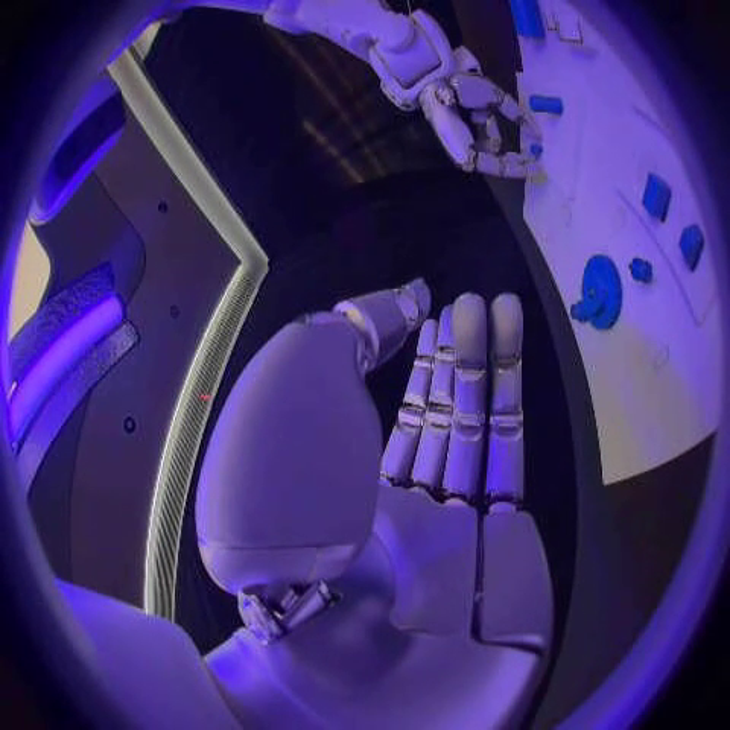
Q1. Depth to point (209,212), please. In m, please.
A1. 1.37 meters.

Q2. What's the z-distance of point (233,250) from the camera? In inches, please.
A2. 66 inches.

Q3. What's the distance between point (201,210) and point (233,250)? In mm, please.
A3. 455 millimeters.

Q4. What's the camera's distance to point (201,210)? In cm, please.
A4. 131 centimeters.

